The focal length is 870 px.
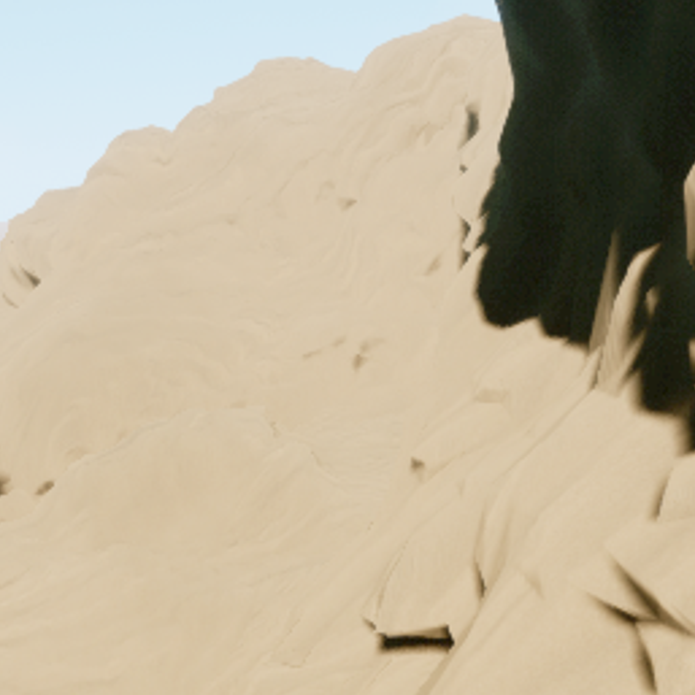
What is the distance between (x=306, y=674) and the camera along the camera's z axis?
33.7 ft

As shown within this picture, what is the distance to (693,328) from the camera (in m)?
6.53

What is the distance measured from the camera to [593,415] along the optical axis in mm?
8047

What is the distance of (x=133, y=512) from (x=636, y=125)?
2297cm

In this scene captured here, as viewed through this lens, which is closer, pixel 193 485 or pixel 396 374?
pixel 193 485

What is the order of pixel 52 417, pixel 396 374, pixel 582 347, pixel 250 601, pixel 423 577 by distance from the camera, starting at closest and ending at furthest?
pixel 423 577, pixel 582 347, pixel 250 601, pixel 52 417, pixel 396 374

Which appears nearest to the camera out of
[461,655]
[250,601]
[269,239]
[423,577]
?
[461,655]

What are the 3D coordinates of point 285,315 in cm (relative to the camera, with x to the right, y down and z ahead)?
(-272, -124, 3737)

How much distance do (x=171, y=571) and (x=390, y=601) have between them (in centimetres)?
1761

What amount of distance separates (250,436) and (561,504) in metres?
20.8

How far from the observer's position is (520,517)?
7.88 meters

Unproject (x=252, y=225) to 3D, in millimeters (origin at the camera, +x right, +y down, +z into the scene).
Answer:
(-4340, -5341, 39568)

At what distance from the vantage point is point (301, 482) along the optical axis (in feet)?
84.9

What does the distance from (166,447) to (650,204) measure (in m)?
21.8

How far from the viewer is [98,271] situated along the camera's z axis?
39270mm

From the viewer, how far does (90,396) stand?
111 feet

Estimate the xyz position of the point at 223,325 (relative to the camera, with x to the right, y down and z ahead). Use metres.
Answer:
(-5.26, -0.76, 36.31)

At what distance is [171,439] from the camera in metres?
27.8

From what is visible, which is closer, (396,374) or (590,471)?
(590,471)

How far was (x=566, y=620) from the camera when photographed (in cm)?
647

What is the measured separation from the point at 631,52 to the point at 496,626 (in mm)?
5559

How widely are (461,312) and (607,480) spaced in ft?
20.6

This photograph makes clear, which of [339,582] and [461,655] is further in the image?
[339,582]
